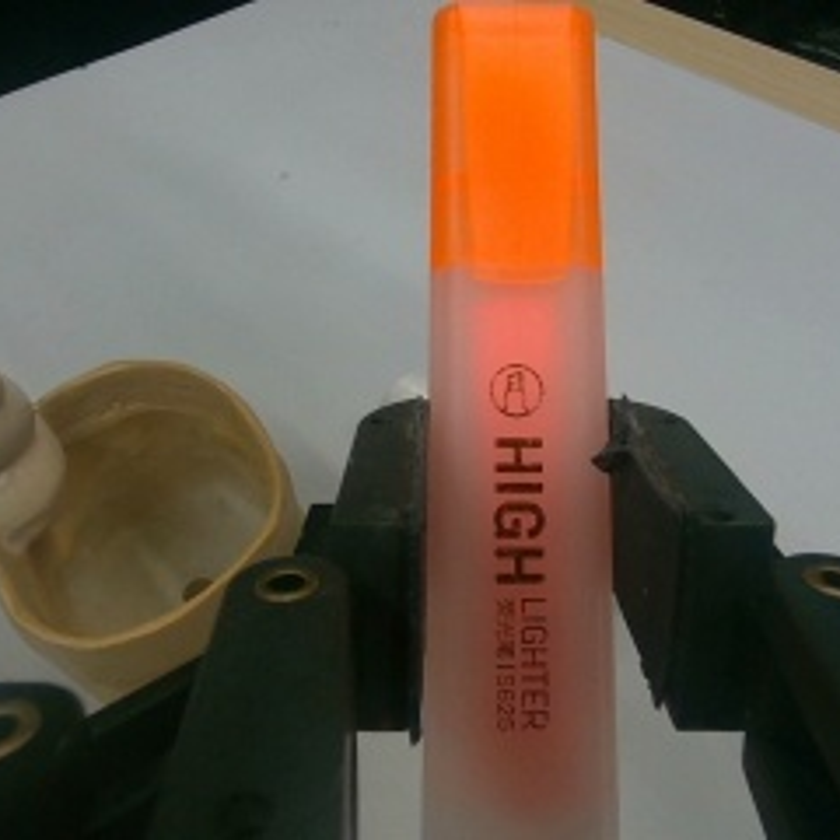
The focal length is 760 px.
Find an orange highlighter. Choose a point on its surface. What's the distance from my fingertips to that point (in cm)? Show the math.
Where the fingertips would meet: at (510, 463), depth ≈ 11.2 cm
Orange highlighter: at (516, 708), depth ≈ 8.6 cm
Ahead = object depth - fingertip depth = 8.6 - 11.2 = -2.6 cm
Right of the fingertips ≈ -0.1 cm
Down from the fingertips ≈ 2.6 cm
Straight-line distance = sqrt(ahead^2 + right^2 + down^2) = sqrt((-2.6)^2 + (-0.1)^2 + 2.6^2) = 3.7 cm
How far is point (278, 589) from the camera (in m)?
0.069
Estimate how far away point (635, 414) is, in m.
0.096
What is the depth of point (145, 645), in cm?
14.3
